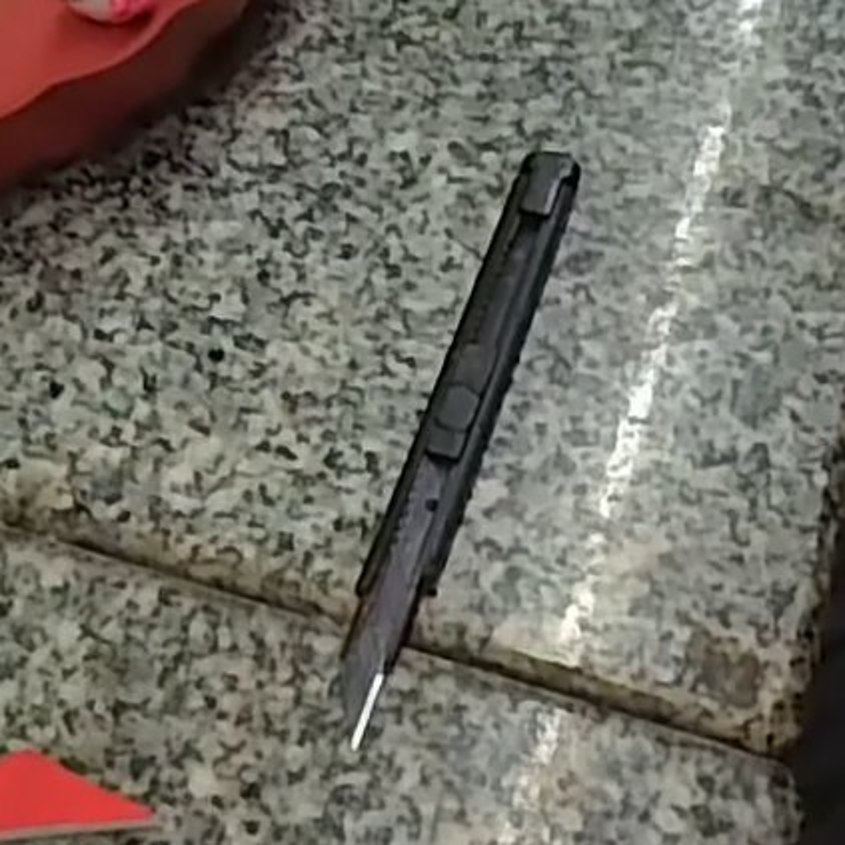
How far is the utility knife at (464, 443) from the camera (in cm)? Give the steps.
Edges: (565, 154), (343, 717)
Real span parallel to the image plane ≈ 13.4 cm
Span in pixels = √((565 - 343)² + (717 - 154)²) = 605 px
Focal length ≈ 1280 px
Depth = focal length · real span / span in pixels = 1280 · 13.4 / 605 = 28.4 cm
